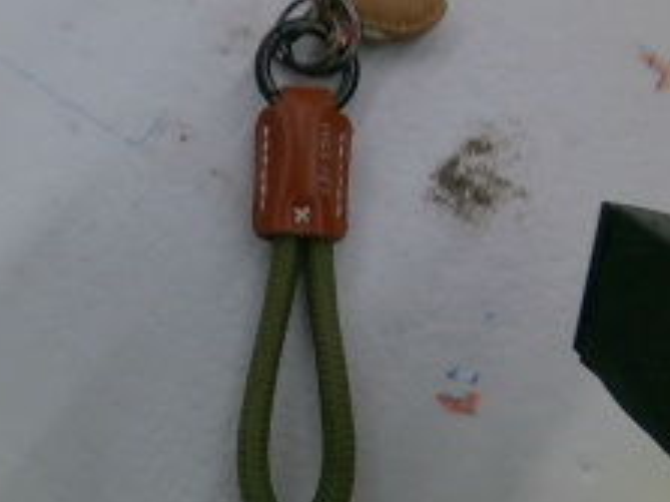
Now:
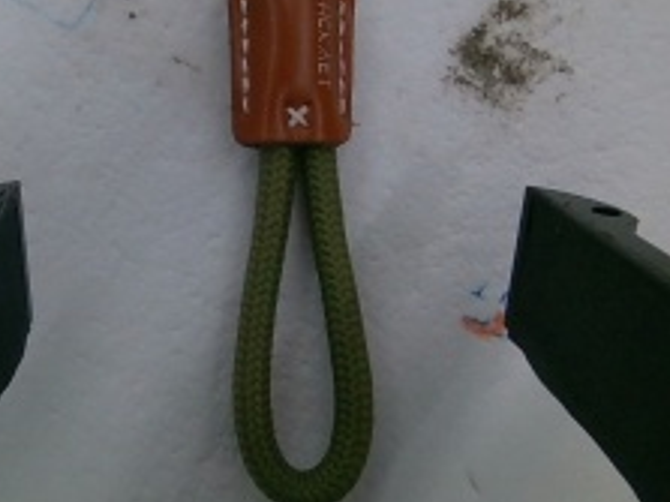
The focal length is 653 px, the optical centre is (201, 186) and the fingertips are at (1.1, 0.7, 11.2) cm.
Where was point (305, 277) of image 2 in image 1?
[304, 349]
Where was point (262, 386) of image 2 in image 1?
[261, 433]
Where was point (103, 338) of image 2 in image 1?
[136, 390]
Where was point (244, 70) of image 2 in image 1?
[263, 179]
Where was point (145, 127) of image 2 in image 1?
[185, 221]
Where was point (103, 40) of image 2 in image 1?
[160, 154]
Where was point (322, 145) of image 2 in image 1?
[321, 239]
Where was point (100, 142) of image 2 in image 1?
[150, 231]
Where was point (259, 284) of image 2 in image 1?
[264, 346]
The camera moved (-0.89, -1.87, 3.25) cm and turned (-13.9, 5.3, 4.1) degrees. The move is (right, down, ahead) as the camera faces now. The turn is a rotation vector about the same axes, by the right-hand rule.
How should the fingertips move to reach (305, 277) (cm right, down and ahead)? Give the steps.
Match in image 1: (304, 349)
Lens distortion: small
Without the rotation = (304, 349) rotated by (13.9, -5.3, -4.1) degrees = (246, 181)
Shift in y = 181 - 277 = -96 px
Pixels from centre = 181 - 186 = -5 px
Depth = (focal length * move down - pixels from centre * move ahead) / shift = (653 * (-1.87) - (-5) * 3.25) / (-96) = (-1221.11 - (-16.25)) / (-96) = -1204.86 / (-96) = 12.6 cm
Right of the camera = (x - centre x) * depth / focal length = (305 - 201) * 12.6 / 653 = 2.0 cm
Down from the camera = (y - centre y) * depth / focal length = (277 - 186) * 12.6 / 653 = 1.8 cm
From the fingertips = (right, down, depth) - fingertips = (2.0, 1.8, 12.6) - (1.1, 0.7, 11.2) = (0.9, 1.1, 1.4) cm
Is that point where the fingertips would close? maybe
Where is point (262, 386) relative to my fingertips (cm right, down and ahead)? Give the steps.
Match in image 1: (261, 433)
Lens distortion: small
Without the rotation = (261, 433) rotated by (13.9, -5.3, -4.1) degrees = (209, 261)
Shift in y = 261 - 386 = -125 px
Pixels from centre = 261 - 186 = 75 px
Depth = (focal length * move down - pixels from centre * move ahead) / shift = (653 * (-1.87) - 75 * 3.25) / (-125) = (-1221.11 - 243.75) / (-125) = -1464.86 / (-125) = 11.7 cm
Right of the camera = (x - centre x) * depth / focal length = (262 - 201) * 11.7 / 653 = 1.1 cm
Down from the camera = (y - centre y) * depth / focal length = (386 - 186) * 11.7 / 653 = 3.6 cm
From the fingertips = (right, down, depth) - fingertips = (1.1, 3.6, 11.7) - (1.1, 0.7, 11.2) = (0.0, 2.9, 0.5) cm
Is that point where the fingertips would close? no
